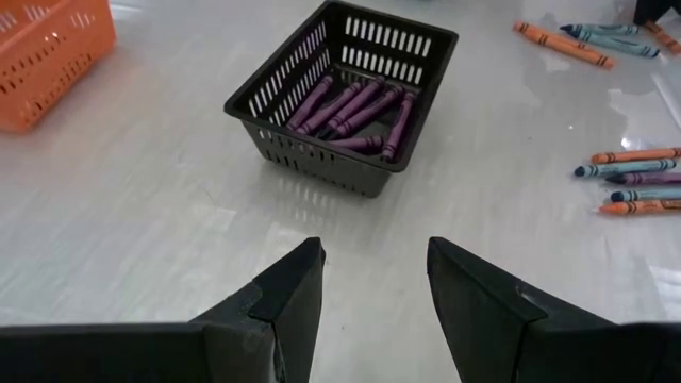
**Were the teal-blue crayon located at column 592, row 170 moved across to the gripper's other side, would it appear right of the gripper in the image?
a. yes
b. no**
b

**To keep a tool well away from the orange wax crayon located at column 609, row 157, on which side of the purple crayon located at column 322, row 88 should it wait, right or left in the image?
a. left
b. right**
a

**If a tape measure were stretched from the purple crayon located at column 322, row 88 to the orange wax crayon located at column 609, row 157, which way would it unroll in the image, left or right?
a. left
b. right**
b

**If you stood beside the camera facing the same way as the lens, which side is the teal-blue crayon located at column 592, row 170 on, left or right?
a. left
b. right**
b

